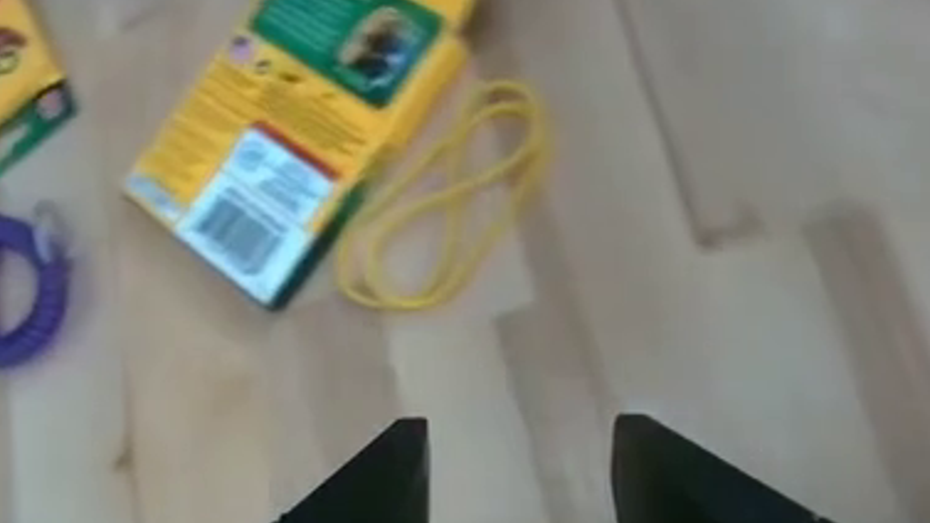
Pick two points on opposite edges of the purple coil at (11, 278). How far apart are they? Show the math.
Physical size ≈ 4.9 cm
Edge pixels: (11, 218), (11, 366)
Size in pixels = 366 − 218 = 148 px
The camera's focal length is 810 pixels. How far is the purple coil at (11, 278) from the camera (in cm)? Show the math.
Distance = focal length × physical size / size in pixels = 810 × 4.9 / 148 = 26.8 cm
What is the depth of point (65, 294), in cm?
25.5
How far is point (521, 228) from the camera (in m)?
0.22
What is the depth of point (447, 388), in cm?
21.8
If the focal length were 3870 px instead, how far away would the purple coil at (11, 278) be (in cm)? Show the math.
Distance = focal length × physical size / size in pixels = 3870 × 4.9 / 148 = 128.1 cm
